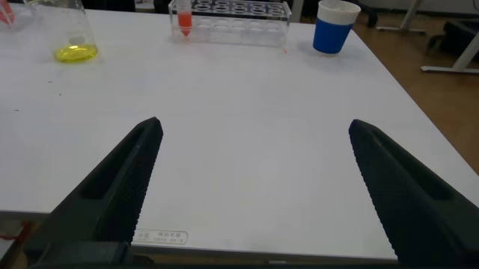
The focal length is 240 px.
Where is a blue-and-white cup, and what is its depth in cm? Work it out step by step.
Pixel: (338, 12)
Endpoints: (316, 24), (350, 29)
Size in pixels = sqrt((350 - 316)**2 + (29 - 24)**2) = 34 px
True size ~ 6.4 cm
Depth = focal length * true size / size in pixels = 240 * 6.4 / 34 = 45.2 cm
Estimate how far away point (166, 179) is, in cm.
26.5
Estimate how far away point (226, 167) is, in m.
0.282
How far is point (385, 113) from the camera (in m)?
0.372
